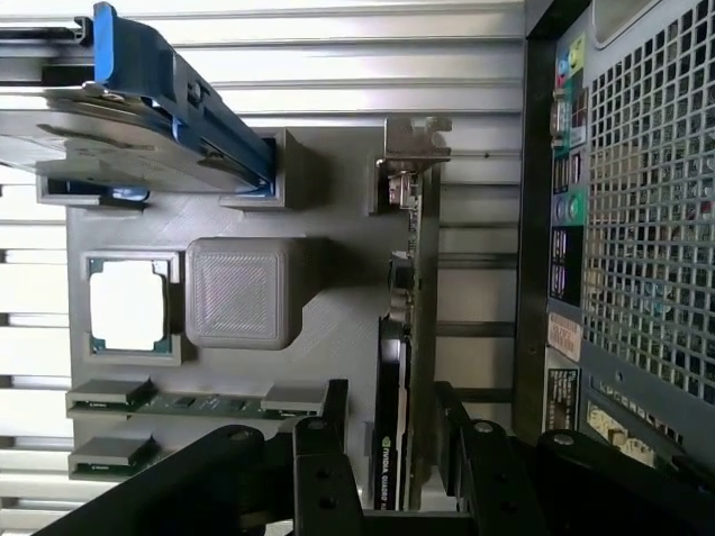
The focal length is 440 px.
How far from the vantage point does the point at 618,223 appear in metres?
0.167

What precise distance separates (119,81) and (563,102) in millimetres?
198

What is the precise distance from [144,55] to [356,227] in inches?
6.39

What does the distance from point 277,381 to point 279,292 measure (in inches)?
6.30

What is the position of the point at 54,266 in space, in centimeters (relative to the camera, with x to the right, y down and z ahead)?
(-18.6, -0.1, 26.8)

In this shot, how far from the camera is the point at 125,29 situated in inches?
3.61

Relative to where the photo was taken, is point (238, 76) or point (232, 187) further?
point (238, 76)

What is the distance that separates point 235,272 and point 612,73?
0.164 m

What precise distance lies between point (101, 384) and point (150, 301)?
59mm

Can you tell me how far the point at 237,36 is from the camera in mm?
255

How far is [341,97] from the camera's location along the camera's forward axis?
25.4cm

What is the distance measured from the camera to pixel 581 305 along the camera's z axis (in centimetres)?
19.7

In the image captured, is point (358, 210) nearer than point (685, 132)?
No

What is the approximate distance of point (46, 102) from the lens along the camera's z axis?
0.343 ft

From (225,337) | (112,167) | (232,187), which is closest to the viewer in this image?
(225,337)

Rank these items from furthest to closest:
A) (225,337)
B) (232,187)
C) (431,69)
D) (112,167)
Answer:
(431,69) > (232,187) > (112,167) > (225,337)

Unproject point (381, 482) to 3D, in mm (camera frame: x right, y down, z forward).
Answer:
(10, 89, 182)

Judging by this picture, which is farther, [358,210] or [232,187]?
[358,210]

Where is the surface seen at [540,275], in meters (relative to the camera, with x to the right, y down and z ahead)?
(0.097, 0.004, 0.234)

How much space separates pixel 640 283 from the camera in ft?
0.506

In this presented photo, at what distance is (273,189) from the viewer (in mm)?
221

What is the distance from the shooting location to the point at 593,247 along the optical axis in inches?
7.37

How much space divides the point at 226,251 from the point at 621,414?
0.512 ft
